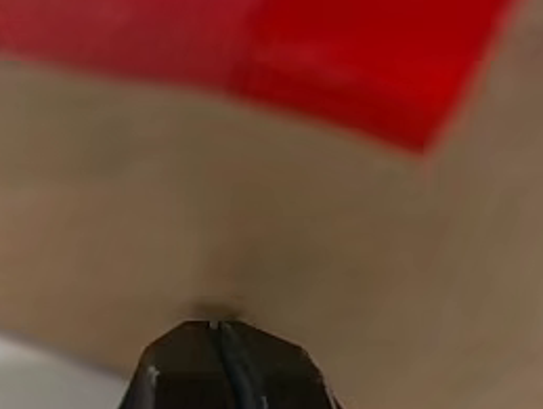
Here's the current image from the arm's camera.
camera to pixel 137,179 distance pls
I need it in centimeters. Answer: 8.1 cm
I'm wondering how far pixel 384,332 is from pixel 13,105. I need it in centimeters. Answer: 4.5 cm
How far is pixel 485,137 from pixel 541,42, in centimeters? Answer: 0.9 cm
Given pixel 384,332 and pixel 541,42, return the one farther from the camera. Answer: pixel 384,332
Give me the range from the camera to pixel 13,105. I need it in centimeters. Answer: 7.7 cm
